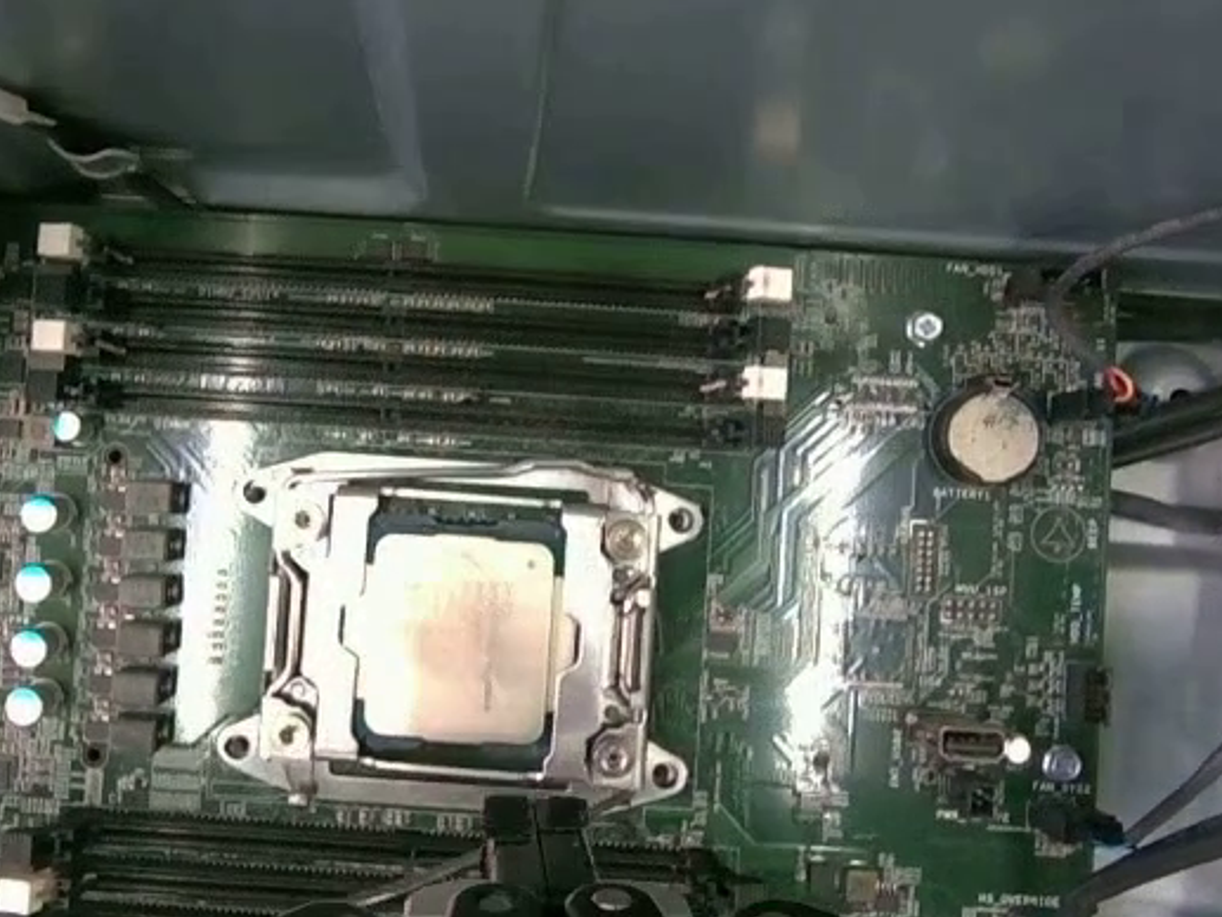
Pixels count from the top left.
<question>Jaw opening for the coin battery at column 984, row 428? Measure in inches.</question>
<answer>1.0 in.</answer>
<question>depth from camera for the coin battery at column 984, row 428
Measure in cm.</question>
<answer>20.2 cm.</answer>
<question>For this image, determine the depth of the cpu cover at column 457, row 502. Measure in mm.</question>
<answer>206 mm.</answer>
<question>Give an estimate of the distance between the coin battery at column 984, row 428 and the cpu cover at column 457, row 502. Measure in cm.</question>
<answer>11.6 cm.</answer>
